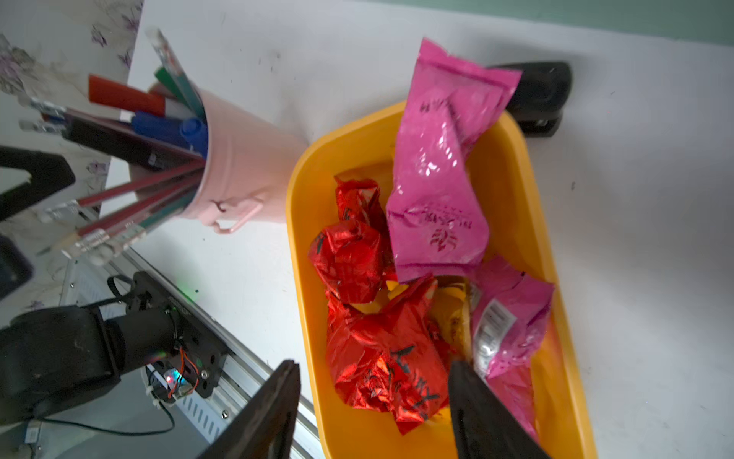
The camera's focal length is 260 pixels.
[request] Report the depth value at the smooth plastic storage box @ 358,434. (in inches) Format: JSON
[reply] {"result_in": 7.2}
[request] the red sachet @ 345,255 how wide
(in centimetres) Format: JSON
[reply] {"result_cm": 4.3}
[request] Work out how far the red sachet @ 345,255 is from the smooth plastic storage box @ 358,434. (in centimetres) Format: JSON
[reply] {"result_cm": 12.4}
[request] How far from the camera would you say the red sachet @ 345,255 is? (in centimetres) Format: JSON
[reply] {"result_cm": 15.7}
